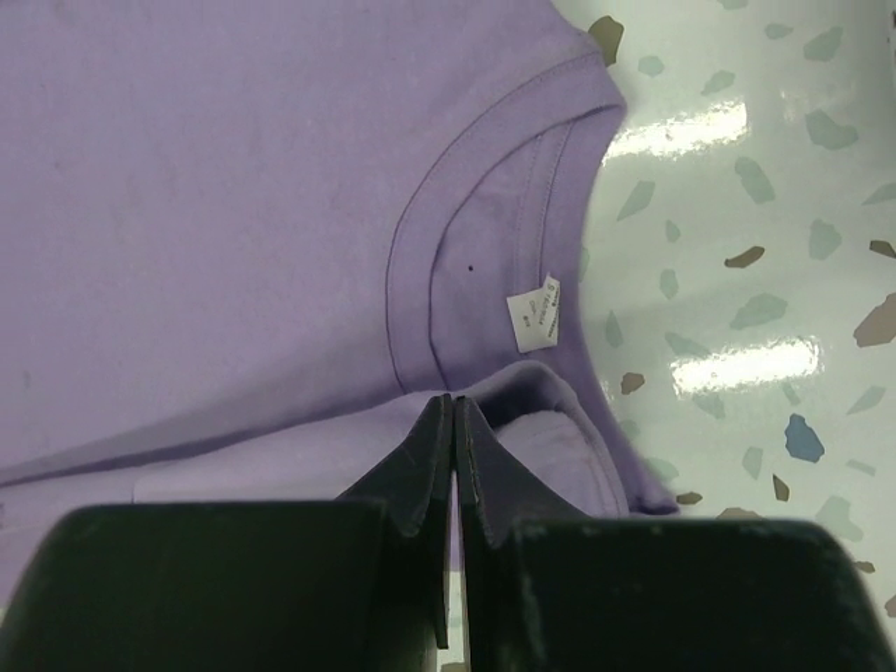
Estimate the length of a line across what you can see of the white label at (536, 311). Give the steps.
Actual size ≈ 2.5 cm
Edges: (532, 291), (545, 347)
Size in pixels = √((545 - 532)² + (347 - 291)²) = 57 px
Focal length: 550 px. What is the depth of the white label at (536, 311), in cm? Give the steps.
Distance from the camera = focal length · actual size / size in pixels = 550 · 2.5 / 57 = 24.1 cm
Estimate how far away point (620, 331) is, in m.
0.227
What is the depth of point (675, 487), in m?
0.238
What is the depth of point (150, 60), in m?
0.250
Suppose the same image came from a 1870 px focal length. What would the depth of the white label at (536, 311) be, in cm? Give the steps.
Distance from the camera = focal length · actual size / size in pixels = 1870 · 2.5 / 57 = 82.0 cm
